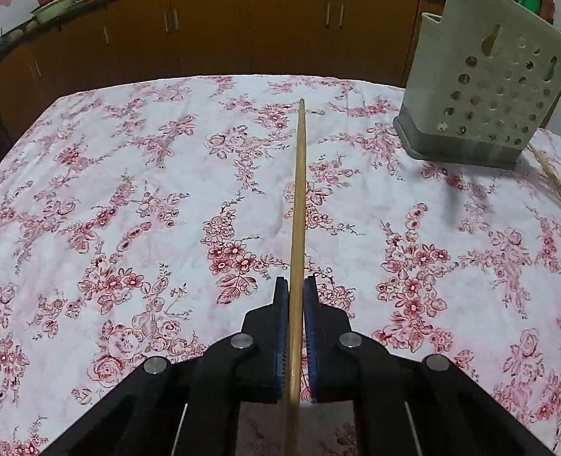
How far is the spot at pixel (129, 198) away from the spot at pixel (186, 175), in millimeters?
Around 43 mm.

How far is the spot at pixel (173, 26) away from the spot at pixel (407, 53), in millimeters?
Around 1145 mm.

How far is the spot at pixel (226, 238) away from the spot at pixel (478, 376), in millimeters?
Around 155 mm.

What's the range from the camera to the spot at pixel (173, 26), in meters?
1.024 m.

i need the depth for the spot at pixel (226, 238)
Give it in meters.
About 0.153 m from the camera.

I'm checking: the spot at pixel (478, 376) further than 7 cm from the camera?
yes

